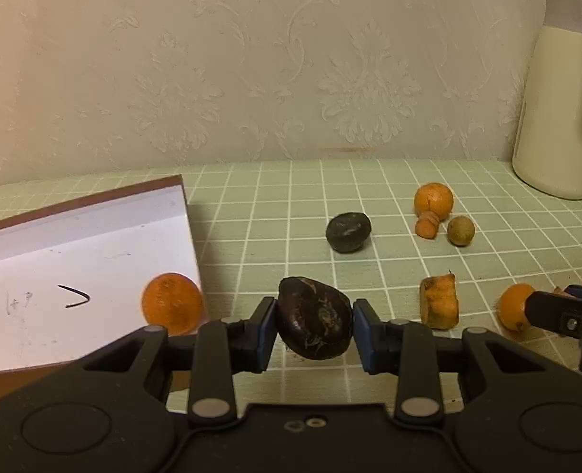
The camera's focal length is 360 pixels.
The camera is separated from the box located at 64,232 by 31.5 cm.
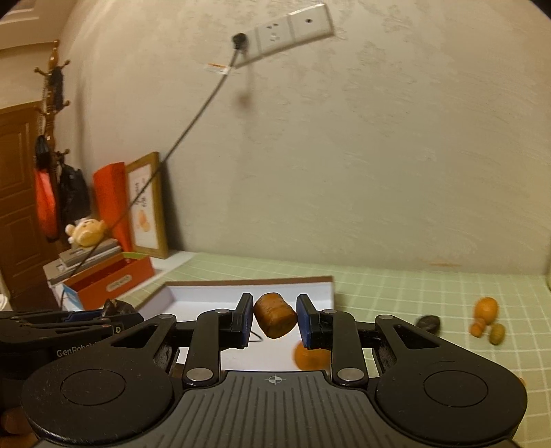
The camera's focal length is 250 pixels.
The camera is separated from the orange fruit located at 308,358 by 25.7 cm.
